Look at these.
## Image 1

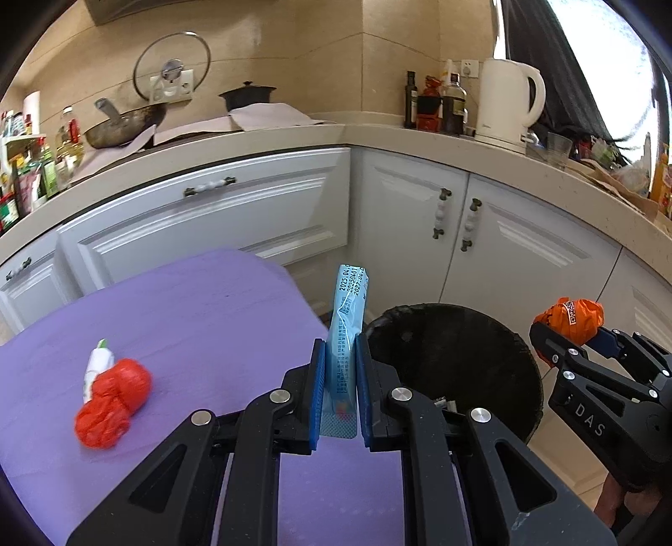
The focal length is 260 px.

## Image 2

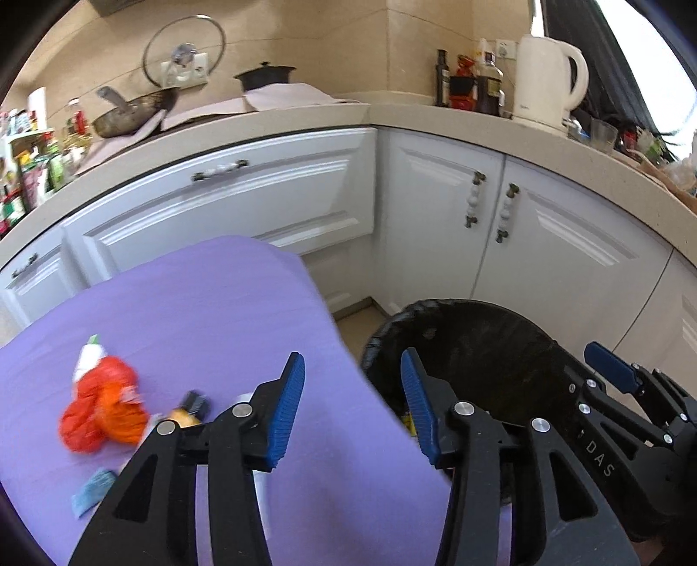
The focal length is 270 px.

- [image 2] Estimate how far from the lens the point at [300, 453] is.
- around 0.137 m
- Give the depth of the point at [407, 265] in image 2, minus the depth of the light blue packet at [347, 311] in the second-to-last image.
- 0.629 m
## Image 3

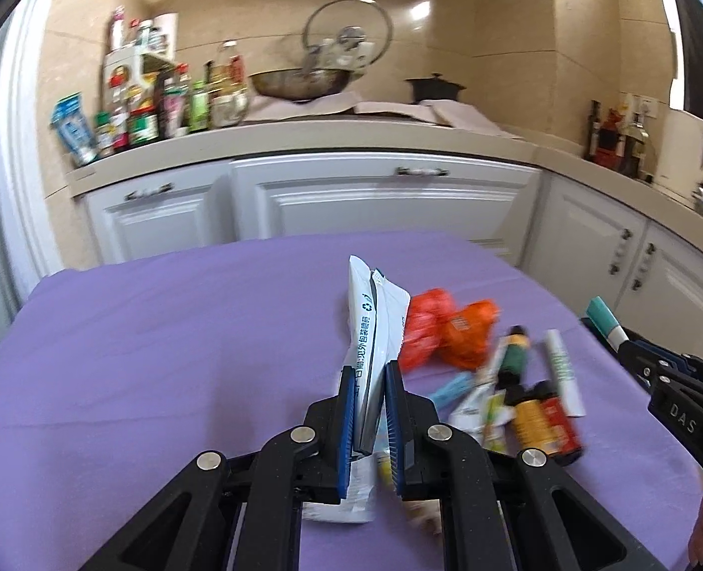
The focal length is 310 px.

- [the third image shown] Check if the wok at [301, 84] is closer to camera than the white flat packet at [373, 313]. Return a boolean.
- false
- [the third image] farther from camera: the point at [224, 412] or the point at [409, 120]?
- the point at [409, 120]
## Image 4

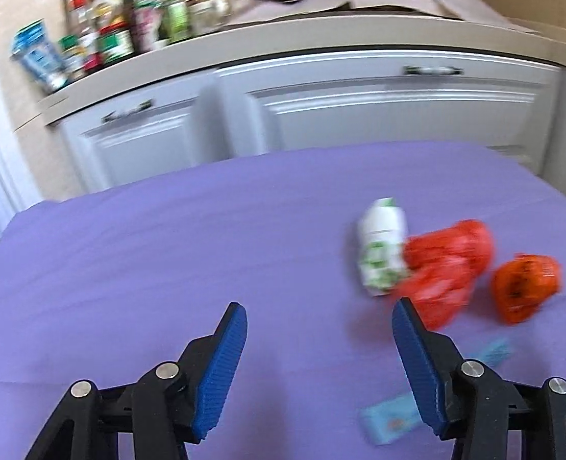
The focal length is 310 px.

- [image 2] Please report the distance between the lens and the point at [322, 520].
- around 0.105 m
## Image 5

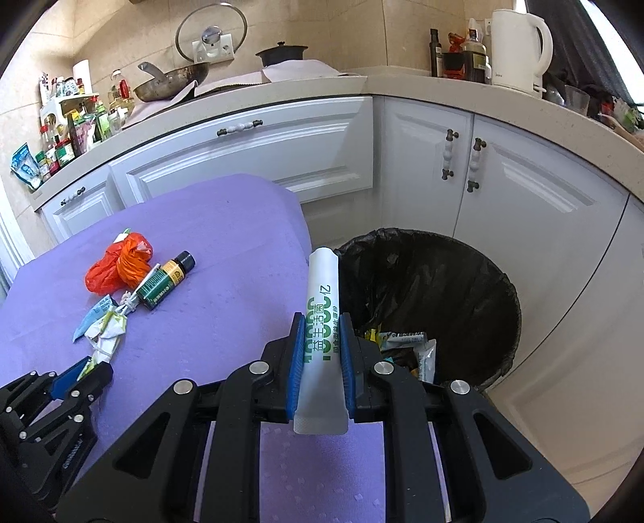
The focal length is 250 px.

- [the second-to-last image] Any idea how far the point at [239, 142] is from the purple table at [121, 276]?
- around 0.371 m
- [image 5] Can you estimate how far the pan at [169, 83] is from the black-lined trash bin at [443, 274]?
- around 0.940 m
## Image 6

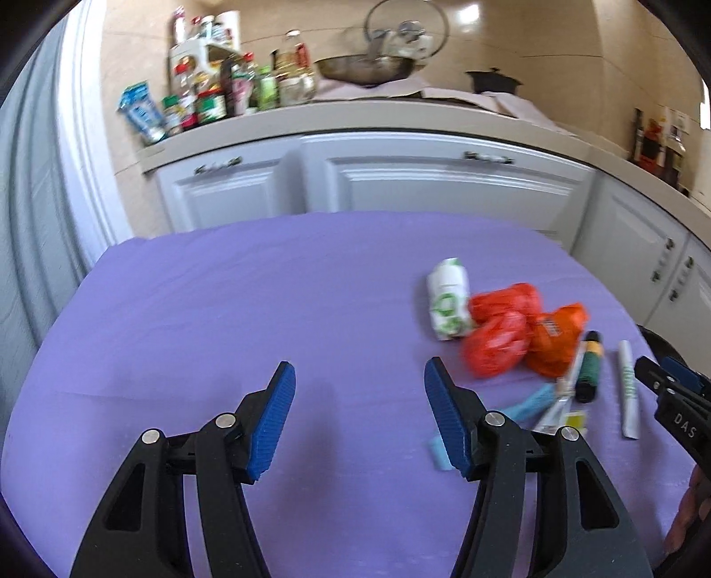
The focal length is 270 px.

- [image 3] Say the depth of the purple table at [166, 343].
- around 0.256 m
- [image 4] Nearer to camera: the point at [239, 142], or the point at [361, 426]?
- the point at [361, 426]
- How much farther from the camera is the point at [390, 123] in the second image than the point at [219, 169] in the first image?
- 0.072 m
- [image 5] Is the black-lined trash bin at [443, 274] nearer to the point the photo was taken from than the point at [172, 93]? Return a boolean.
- true
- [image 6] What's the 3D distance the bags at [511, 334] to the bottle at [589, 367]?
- around 0.079 m
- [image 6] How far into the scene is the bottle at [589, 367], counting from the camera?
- around 0.145 m
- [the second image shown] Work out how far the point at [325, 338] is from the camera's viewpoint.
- around 0.207 m
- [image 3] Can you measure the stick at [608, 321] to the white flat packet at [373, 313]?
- around 0.181 m
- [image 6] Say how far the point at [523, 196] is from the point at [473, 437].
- around 0.669 m
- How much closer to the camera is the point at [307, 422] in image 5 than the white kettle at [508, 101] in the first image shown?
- 0.321 m
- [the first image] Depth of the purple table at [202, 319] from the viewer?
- around 0.249 m
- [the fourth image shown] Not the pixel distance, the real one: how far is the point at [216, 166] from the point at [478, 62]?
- around 0.529 m
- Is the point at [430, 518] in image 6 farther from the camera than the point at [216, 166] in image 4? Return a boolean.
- false
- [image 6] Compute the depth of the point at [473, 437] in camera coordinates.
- around 0.068 m
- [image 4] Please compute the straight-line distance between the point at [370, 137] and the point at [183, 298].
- around 0.473 m
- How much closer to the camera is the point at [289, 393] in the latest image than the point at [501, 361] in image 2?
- 0.226 m
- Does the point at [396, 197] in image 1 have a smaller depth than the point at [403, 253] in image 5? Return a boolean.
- false
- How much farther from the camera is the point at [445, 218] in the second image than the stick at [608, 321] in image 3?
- 0.396 m
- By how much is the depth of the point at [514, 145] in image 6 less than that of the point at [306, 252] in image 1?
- 0.255 m
